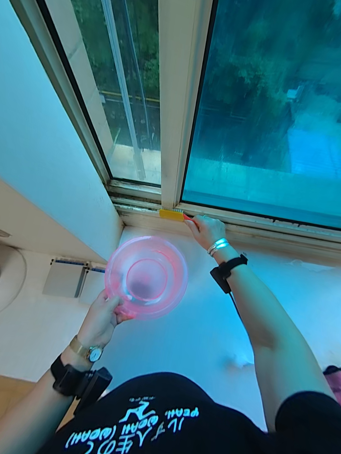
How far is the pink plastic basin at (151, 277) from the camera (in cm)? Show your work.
Edges: (104, 277), (187, 277)
Physical size ≈ 22.6 cm
Apparent size = 187 - 104 = 83 px
Focal length ≈ 190 px
Distance = focal length * physical size / apparent size = 190 * 22.6 / 83 = 51.7 cm
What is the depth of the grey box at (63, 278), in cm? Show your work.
Edges: (71, 260), (60, 296)
Physical size ≈ 12.2 cm
Apparent size = sqrt((71 - 60)^2 + (296 - 260)^2) = 38 px
Distance = focal length * physical size / apparent size = 190 * 12.2 / 38 = 61.0 cm
